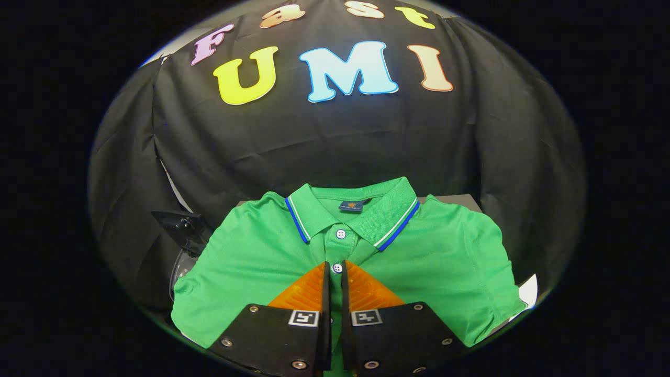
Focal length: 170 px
Q: Looking at this photo, what's the depth of the blue-and-white trimmed collar seen at (395,222), in centimetres? Return JSON.
A: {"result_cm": 17.8}
Q: Looking at this photo, what's the depth of point (409,159), in centimetres? Return JSON.
A: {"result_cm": 69.6}
Q: Looking at this photo, what's the depth of point (324,229), in centimetres? Return JSON.
A: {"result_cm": 18.5}
Q: Looking at this photo, what's the depth of point (300,162), in centimetres? Return JSON.
A: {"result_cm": 72.8}
Q: Looking at this photo, what's the depth of point (414,310), in centimetres? Return JSON.
A: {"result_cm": 6.0}
Q: Looking at this photo, what's the depth of point (366,301), in centimetres? Return JSON.
A: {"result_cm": 8.3}
Q: Less than 100 cm from the camera: is that where point (252,102) is? Return JSON.
A: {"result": true}
